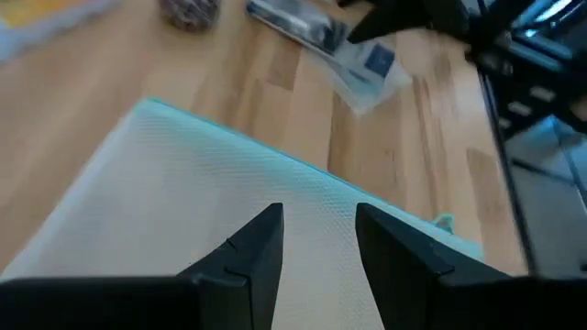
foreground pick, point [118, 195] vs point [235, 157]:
point [118, 195]
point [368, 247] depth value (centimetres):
9
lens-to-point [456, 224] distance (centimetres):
30
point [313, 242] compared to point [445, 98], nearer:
point [313, 242]
